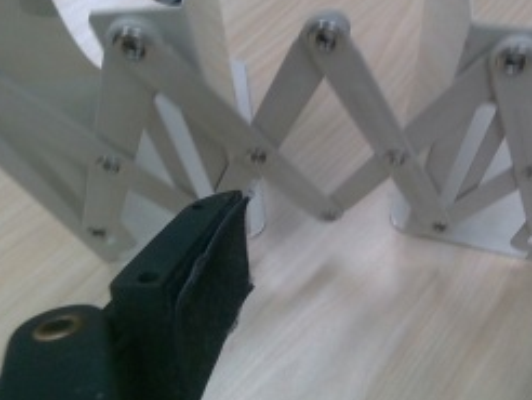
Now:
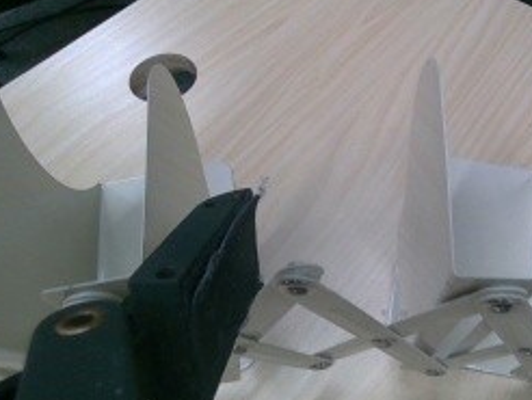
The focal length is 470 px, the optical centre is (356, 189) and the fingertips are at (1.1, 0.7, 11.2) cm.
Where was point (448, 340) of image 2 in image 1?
[458, 166]
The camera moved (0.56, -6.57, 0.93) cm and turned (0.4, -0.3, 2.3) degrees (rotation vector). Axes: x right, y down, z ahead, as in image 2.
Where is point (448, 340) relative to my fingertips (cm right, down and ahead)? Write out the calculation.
Same point in image 1: (458, 166)
Lens distortion: small
Without the rotation = (458, 166) rotated by (-0.4, 0.3, -2.3) degrees = (460, 165)
Disparity in y = 165 - 340 = -175 px
Pixels from centre = 165 - 189 = -24 px
Depth = (focal length * move down - pixels from centre * move ahead) / disparity = (470 * (-6.57) - (-24) * 0.93) / (-175) = (-3087.9 - (-22.32)) / (-175) = -3065.58 / (-175) = 17.5 cm
Right of the camera = (x - centre x) * depth / focal length = (448 - 356) * 17.5 / 470 = 3.4 cm
Down from the camera = (y - centre y) * depth / focal length = (340 - 189) * 17.5 / 470 = 5.6 cm
Offset = (right, down, depth) - fingertips = (3.4, 5.6, 17.5) - (1.1, 0.7, 11.2) = (2.3, 4.9, 6.3) cm
Would closing now pinch that exact spot? no
